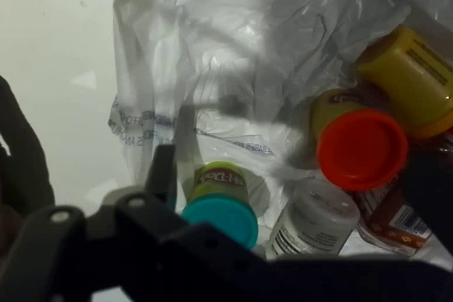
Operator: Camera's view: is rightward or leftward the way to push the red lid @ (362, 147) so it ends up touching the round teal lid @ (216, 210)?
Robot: Leftward.
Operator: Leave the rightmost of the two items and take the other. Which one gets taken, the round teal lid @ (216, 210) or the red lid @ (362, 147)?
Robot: The round teal lid.
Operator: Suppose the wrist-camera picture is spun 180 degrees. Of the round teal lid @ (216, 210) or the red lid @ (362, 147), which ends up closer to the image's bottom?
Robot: The red lid.
